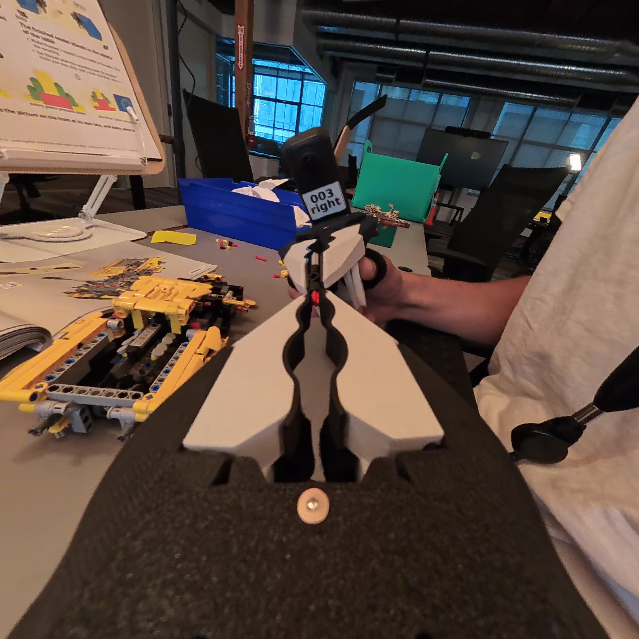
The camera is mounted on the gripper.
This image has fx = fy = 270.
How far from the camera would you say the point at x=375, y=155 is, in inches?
52.1 in

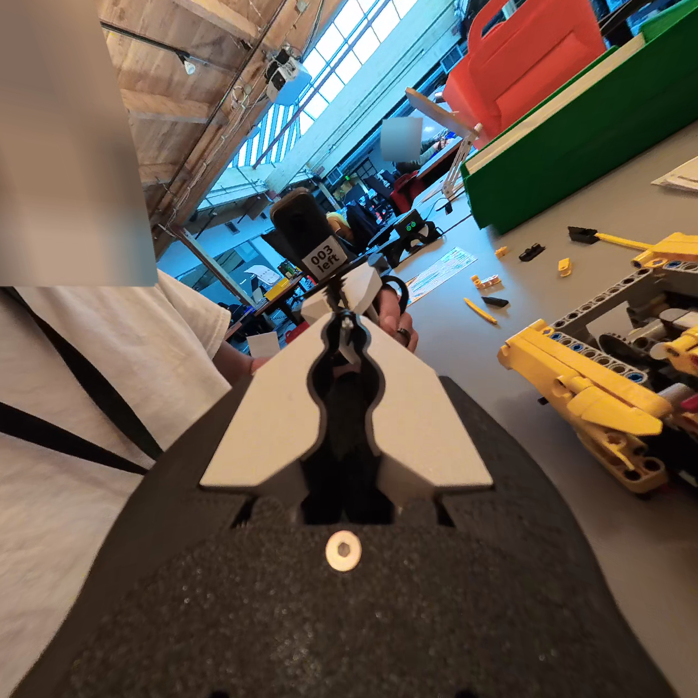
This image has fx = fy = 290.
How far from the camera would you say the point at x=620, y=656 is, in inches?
1.6 in

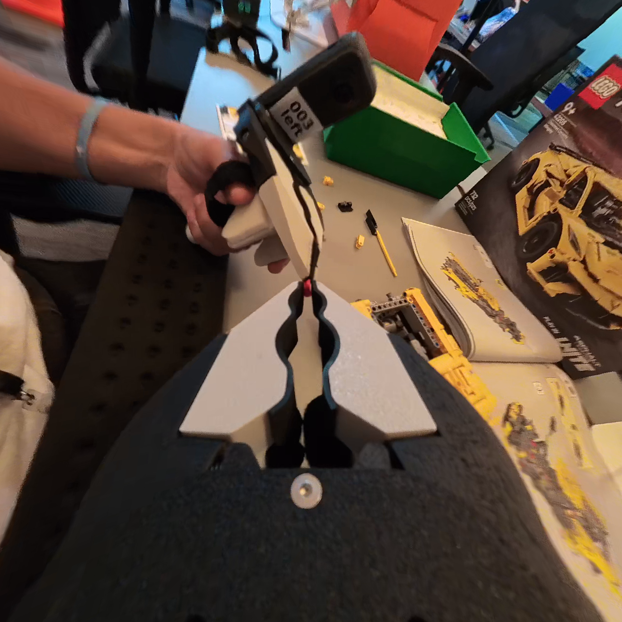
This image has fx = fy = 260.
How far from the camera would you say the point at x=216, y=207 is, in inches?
7.5 in

